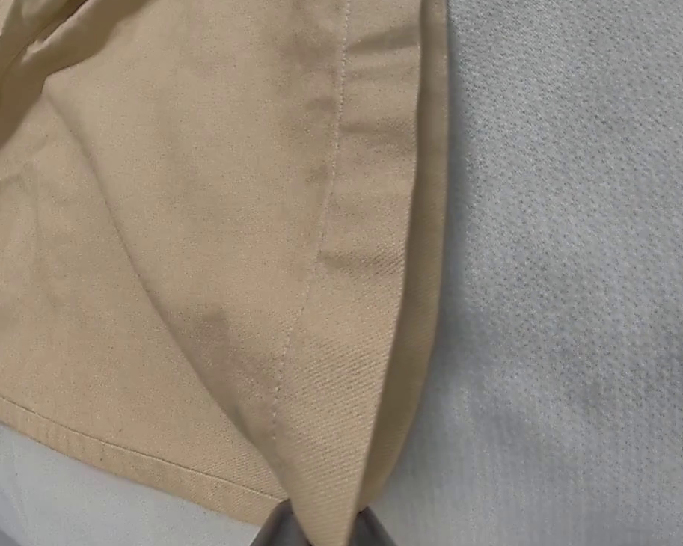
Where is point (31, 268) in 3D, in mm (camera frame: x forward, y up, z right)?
(173, 5, -168)

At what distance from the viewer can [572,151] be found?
0.079 metres

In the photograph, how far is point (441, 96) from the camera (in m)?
0.090

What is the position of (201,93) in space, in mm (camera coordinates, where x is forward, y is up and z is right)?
(126, 64, -49)

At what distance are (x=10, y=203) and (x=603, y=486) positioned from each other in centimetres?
30.4

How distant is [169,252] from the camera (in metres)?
0.120

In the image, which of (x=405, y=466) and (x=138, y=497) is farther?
(x=138, y=497)

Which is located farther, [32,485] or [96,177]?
[32,485]

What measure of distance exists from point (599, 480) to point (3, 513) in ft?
1.380

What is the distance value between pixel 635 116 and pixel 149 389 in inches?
6.71

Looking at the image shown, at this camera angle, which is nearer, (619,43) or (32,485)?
(619,43)

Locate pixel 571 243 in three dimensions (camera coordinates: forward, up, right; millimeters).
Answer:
(78, 7, 50)

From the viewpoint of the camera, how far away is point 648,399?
7.0 centimetres

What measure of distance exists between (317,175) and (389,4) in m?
0.051

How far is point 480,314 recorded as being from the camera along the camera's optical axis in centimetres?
8.7

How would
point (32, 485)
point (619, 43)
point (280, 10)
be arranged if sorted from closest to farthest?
point (619, 43), point (280, 10), point (32, 485)

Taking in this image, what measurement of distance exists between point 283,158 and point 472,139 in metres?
0.053

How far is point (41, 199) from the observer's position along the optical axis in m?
0.173

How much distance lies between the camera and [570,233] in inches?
3.09

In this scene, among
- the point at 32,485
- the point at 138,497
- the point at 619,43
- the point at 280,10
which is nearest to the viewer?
the point at 619,43

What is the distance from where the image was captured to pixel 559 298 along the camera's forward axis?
79 mm

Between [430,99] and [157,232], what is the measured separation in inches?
3.73

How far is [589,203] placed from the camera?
0.253 ft
